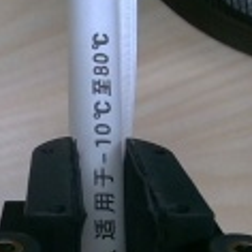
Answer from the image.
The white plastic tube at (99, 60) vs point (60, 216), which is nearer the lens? point (60, 216)
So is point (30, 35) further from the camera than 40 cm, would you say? no
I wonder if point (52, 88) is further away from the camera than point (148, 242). yes
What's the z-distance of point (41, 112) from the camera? 18.6 cm
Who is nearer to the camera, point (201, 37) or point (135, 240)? point (135, 240)
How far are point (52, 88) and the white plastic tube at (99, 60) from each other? 9.0 cm
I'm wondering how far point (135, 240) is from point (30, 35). 13.9 cm
